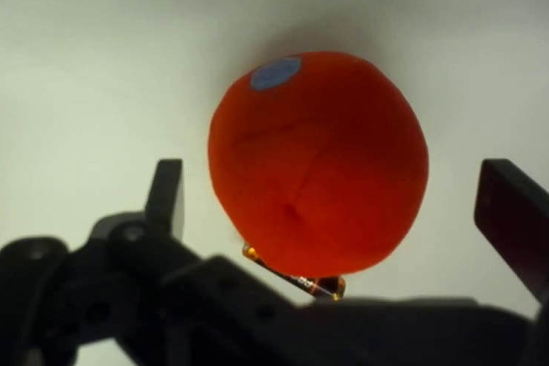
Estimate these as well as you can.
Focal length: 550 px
Is it the red round toy at 316,166 or the battery at 330,288 that's farther from the camera?
Answer: the battery
How wide do my fingers need to spread to hold the red round toy at 316,166?
Answer: 0.074 m
